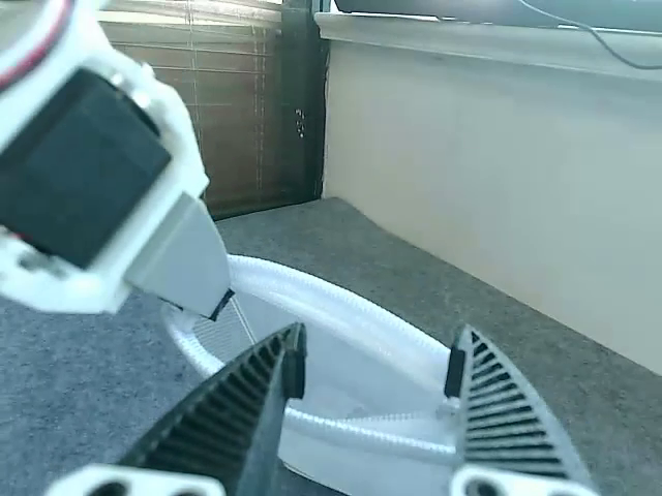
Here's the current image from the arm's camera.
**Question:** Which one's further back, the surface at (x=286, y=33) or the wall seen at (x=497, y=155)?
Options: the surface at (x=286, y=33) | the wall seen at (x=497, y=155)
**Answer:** the surface at (x=286, y=33)

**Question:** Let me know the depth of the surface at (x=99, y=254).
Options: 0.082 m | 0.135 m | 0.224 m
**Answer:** 0.135 m

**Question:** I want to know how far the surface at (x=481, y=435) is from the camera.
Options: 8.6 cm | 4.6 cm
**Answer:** 8.6 cm

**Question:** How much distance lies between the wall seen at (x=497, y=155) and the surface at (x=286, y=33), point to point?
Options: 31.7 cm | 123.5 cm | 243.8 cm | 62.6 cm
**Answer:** 31.7 cm

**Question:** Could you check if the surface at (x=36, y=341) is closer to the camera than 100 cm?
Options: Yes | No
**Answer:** Yes

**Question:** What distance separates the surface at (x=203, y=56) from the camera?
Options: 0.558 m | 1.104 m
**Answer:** 0.558 m

